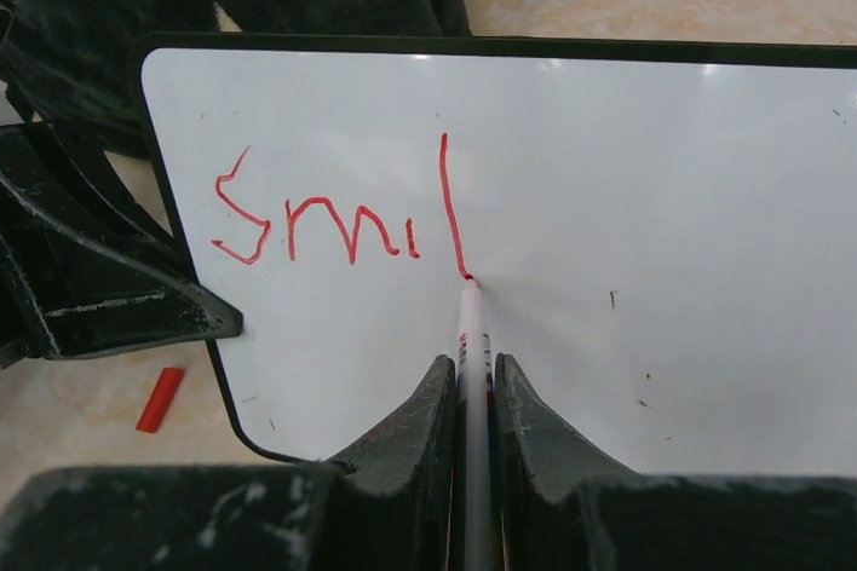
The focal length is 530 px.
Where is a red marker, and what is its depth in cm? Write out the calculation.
Pixel: (171, 375)
Edge pixels: (145, 431), (175, 368)
Size in pixels = sqrt((175 - 145)^2 + (431 - 368)^2) = 70 px
True size: about 4.2 cm
Distance from the camera = focal length * true size / size in pixels = 530 * 4.2 / 70 = 31.8 cm
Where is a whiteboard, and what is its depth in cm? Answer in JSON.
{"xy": [726, 217], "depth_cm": 16.7}
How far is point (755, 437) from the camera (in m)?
0.20
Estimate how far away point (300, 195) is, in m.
0.20
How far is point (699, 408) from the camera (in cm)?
20.2
